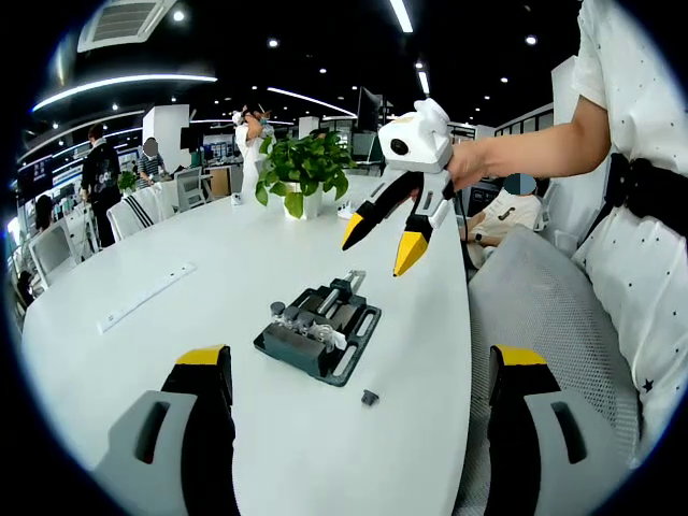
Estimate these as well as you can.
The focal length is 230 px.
1. What distance separates the spot at 381,230 from the camera, in mm? Roughly is fine. Format: JSON
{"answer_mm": 697}
2. Between the spot at 536,246 and the spot at 231,155, what's the distance, in mm? Roughly is fine. Format: JSON
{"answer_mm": 6751}
3. Estimate the distance that separates the spot at 390,176 and the spot at 267,300. Answer in mm. Roughly is fine. Format: JSON
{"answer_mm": 284}
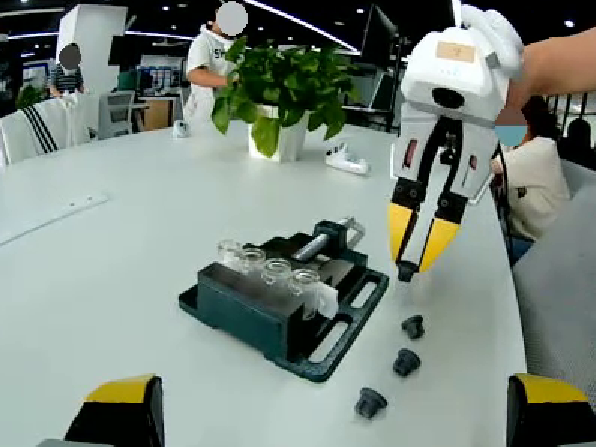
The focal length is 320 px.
4. What distance separates the spot at 481,302 from the camera, in mm? Roughly is fine. Format: JSON
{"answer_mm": 288}
5. Between the spot at 334,21 and the spot at 200,200, what's the distance, in mm? Roughly is fine. Format: JSON
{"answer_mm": 5546}
6. Estimate the distance that separates the spot at 551,264 and the spot at 481,302. Answer in mm. Roughly is fine. Format: JSON
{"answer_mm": 111}
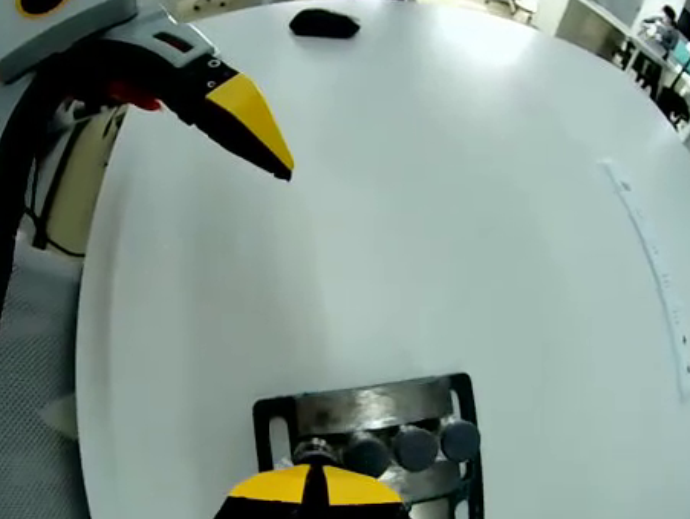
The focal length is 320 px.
7. What distance separates the spot at 513,337 from the camera, in mm? Roughly is fine. Format: JSON
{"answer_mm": 207}
8. Between the spot at 185,205 and the spot at 464,441, what's the distance, in mm? Roughly is fine. Format: JSON
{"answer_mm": 254}
9. Estimate the distance that separates the spot at 216,215 and the spot at 113,378. Answer in mm. Roughly is fine. Format: JSON
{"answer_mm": 148}
